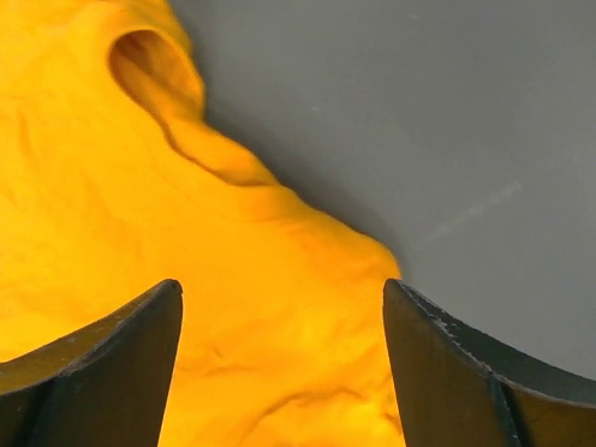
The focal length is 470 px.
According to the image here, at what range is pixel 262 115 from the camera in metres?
0.277

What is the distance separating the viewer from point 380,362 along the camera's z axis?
26.7 cm

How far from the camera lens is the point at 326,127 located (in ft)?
0.889

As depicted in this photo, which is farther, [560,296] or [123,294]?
[123,294]

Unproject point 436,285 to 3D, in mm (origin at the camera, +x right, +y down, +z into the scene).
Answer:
(79, 35, 267)

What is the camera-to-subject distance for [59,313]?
0.312 metres

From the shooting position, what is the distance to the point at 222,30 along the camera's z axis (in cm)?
27.7

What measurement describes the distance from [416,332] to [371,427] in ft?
0.621

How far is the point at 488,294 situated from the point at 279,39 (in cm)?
18.7

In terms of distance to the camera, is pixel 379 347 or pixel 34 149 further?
pixel 34 149

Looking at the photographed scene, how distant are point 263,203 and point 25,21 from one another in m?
0.198

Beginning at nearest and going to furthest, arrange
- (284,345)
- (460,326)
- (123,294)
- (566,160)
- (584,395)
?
1. (584,395)
2. (460,326)
3. (566,160)
4. (284,345)
5. (123,294)

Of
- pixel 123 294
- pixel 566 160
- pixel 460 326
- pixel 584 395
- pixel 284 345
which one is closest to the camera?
pixel 584 395

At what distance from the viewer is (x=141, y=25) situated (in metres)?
0.241

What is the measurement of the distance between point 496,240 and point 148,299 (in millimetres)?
203

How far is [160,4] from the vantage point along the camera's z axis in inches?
10.90

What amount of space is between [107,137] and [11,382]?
24.4 cm

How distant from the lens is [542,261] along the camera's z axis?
256mm

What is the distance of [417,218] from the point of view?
0.873 ft

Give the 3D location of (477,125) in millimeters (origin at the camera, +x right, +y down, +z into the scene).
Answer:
(97, -53, 256)

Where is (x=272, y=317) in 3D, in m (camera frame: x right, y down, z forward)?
(-0.015, 0.056, 0.280)

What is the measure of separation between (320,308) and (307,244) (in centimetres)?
3.8

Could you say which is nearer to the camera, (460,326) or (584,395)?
(584,395)
